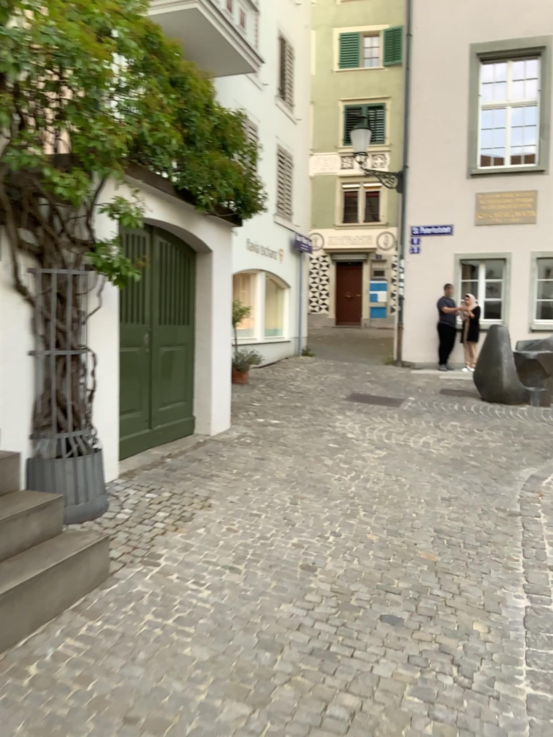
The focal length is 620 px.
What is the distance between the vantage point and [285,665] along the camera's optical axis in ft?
8.10

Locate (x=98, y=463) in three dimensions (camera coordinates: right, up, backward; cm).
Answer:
(-114, -62, -392)

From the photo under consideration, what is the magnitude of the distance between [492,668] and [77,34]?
11.8 ft

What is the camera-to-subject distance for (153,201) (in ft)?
15.6

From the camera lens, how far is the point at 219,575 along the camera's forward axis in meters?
3.15

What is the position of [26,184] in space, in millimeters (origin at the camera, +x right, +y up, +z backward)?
(-1402, 1014, -3443)

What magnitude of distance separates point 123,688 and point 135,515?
1.64m

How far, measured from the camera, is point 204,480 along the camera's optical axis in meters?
4.62

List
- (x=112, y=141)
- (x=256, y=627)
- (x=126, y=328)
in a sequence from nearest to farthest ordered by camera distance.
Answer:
(x=256, y=627)
(x=112, y=141)
(x=126, y=328)

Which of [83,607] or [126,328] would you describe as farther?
[126,328]

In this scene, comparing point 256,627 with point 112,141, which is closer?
point 256,627

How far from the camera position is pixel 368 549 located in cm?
365

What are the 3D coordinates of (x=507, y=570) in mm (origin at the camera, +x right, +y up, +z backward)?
(1334, -1186, -3598)

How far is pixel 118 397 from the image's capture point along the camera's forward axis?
442 cm

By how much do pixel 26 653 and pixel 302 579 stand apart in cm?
137

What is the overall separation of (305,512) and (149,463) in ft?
4.73

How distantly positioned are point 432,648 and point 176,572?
129 cm

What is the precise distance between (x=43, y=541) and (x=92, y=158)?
83.9 inches

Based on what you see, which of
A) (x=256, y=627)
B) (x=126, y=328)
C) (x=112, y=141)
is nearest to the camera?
(x=256, y=627)

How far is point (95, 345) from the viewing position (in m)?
4.18

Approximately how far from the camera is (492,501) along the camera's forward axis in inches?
190

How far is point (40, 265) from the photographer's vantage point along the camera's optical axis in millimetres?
3566
